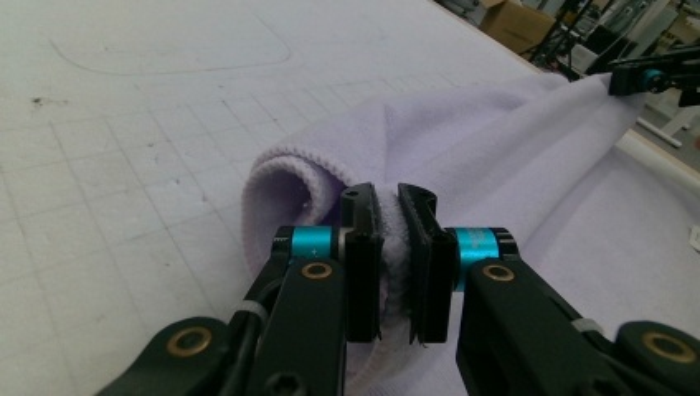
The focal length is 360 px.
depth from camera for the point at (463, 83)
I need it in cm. 34.2 centimetres
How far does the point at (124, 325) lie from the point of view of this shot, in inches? 4.3 inches
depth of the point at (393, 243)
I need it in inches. 3.5 inches
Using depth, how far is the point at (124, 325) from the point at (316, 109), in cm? 16.0 centimetres
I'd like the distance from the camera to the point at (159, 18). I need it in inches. 9.6 inches
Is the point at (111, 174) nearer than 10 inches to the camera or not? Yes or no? Yes
